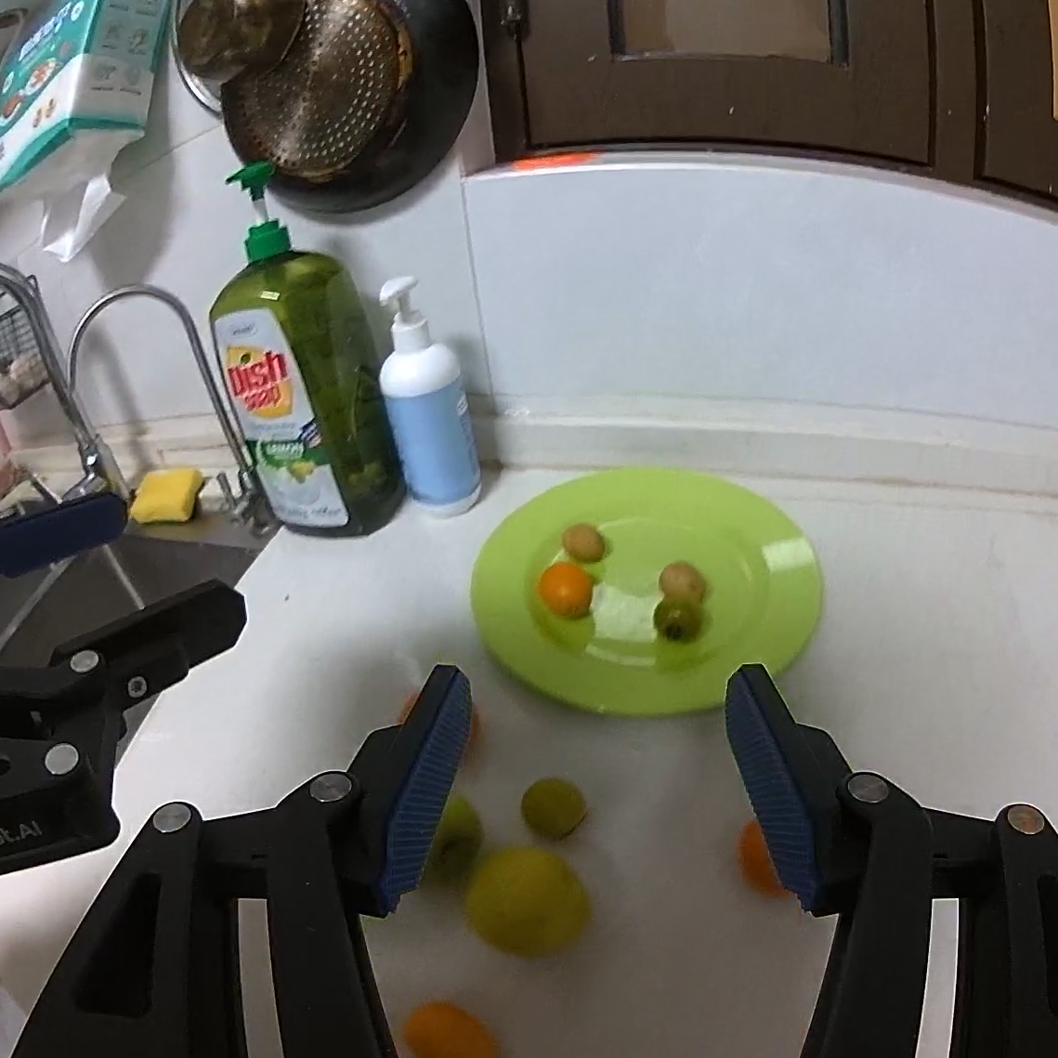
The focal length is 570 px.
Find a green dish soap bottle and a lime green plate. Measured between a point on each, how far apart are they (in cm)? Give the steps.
Green dish soap bottle: at (298, 359), depth ≈ 33.8 cm
Lime green plate: at (607, 660), depth ≈ 32.1 cm
Difference across the image ≈ 28.1 cm
Depth difference = 33.8 - 32.1 = 1.7 cm
Total distance = √(difference across the image² + depth difference²) = √(28.1² + 1.7²) = 28.2 cm
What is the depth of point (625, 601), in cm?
36.0
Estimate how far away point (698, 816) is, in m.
0.247
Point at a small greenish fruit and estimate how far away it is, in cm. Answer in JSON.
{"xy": [555, 807], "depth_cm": 23.5}
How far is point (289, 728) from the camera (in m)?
0.292
